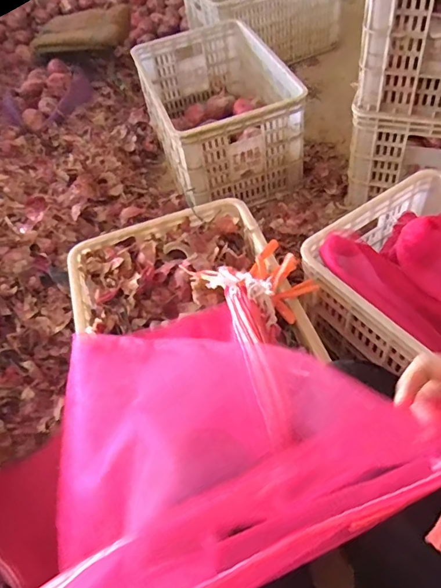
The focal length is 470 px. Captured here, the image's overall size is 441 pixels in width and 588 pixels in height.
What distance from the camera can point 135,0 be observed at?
2.293 metres

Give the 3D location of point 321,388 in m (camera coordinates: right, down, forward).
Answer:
(0.097, 0.091, 0.449)

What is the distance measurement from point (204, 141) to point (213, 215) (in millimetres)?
320

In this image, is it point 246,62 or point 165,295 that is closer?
point 165,295

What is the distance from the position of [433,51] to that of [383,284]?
0.525 m

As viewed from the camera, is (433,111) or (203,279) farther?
(433,111)

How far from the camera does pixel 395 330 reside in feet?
2.277

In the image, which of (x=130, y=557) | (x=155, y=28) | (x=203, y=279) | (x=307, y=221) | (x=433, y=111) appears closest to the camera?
(x=130, y=557)

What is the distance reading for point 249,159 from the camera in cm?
124.3

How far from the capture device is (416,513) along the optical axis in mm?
429

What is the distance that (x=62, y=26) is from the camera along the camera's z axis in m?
1.878

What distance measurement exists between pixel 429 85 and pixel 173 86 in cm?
88.6

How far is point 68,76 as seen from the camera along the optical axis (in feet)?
5.725

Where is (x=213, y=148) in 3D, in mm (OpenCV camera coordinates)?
(-18, -372, 1189)

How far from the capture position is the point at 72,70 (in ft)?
5.981

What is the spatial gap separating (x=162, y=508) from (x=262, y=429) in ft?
0.395

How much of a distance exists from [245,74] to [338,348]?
1.084 metres

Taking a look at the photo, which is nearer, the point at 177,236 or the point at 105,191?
the point at 177,236

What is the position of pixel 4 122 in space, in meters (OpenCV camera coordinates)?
(-0.788, -0.626, 1.704)

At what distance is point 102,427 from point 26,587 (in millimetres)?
314

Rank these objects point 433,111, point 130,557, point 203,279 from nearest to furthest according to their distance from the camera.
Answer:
point 130,557, point 203,279, point 433,111

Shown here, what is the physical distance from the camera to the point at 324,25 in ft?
6.109

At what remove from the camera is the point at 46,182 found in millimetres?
1379
